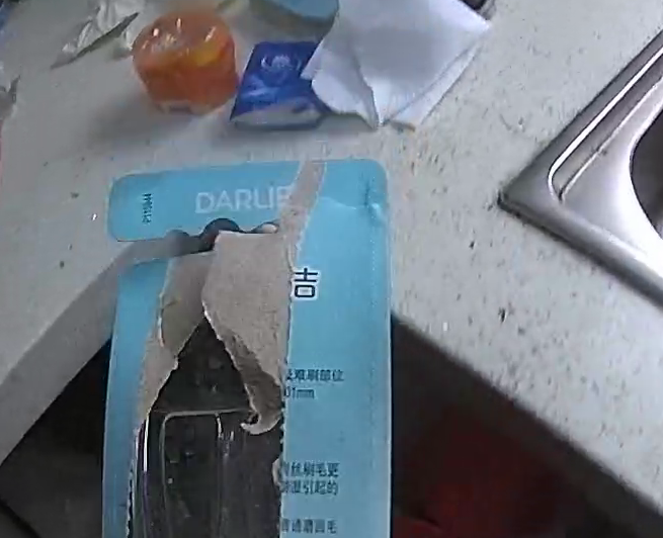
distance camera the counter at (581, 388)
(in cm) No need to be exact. Around 24 centimeters.
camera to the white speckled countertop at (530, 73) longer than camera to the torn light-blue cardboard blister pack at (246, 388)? Yes.
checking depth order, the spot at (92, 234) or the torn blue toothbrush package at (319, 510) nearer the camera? The torn blue toothbrush package at (319, 510), by the look of it.
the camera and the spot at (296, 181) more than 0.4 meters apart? No.
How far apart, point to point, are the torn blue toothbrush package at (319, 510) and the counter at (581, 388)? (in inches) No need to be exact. Roughly 7 inches.
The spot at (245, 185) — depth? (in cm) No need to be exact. Close to 14 centimeters.
